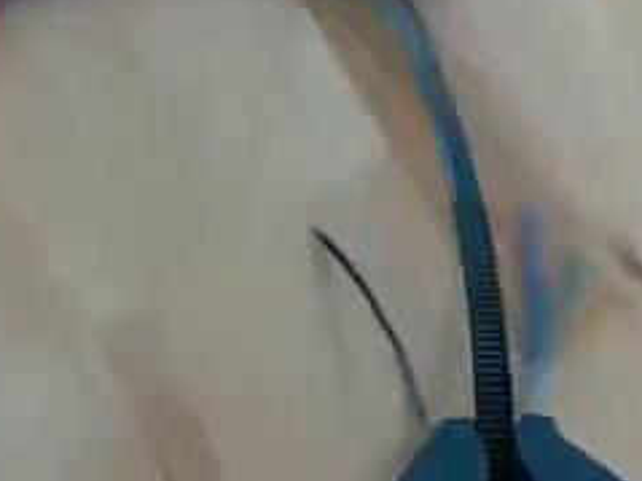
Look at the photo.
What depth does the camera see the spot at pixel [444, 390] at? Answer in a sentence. The spot at pixel [444, 390] has a depth from the camera of 222 millimeters.
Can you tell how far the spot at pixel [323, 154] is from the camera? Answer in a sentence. Along the camera's viewing axis, the spot at pixel [323, 154] is 225 millimeters out.
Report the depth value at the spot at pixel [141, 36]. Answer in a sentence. Looking through the camera, the spot at pixel [141, 36] is about 222 millimeters away.
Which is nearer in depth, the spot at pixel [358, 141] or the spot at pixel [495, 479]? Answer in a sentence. Measured from the camera, the closer of the spot at pixel [358, 141] and the spot at pixel [495, 479] is the spot at pixel [495, 479].
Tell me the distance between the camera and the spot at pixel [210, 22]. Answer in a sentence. The camera sees the spot at pixel [210, 22] at a depth of 225 millimeters.
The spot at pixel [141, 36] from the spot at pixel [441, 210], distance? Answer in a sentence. The spot at pixel [141, 36] and the spot at pixel [441, 210] sit about 85 millimeters from each other.
